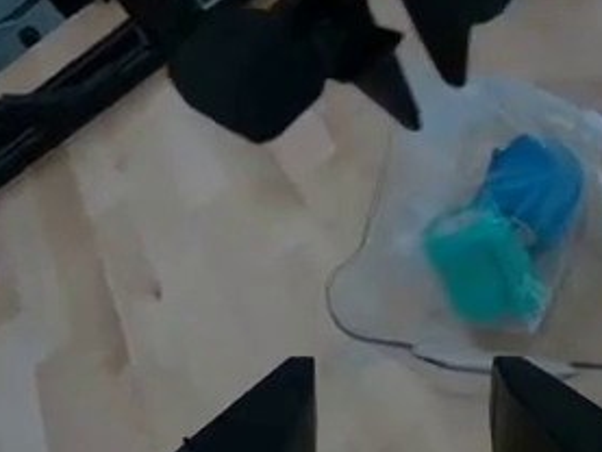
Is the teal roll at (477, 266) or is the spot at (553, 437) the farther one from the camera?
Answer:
The teal roll at (477, 266), I'd say.
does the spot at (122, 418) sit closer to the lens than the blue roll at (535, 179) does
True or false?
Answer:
False
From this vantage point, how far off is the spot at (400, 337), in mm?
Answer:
It's about 440 mm away.
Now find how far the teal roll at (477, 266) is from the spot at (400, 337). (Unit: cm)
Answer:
Looks like 8.1 cm.
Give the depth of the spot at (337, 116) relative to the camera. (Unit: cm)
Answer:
It's about 56.4 cm away.
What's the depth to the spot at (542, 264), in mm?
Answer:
That's 401 mm.
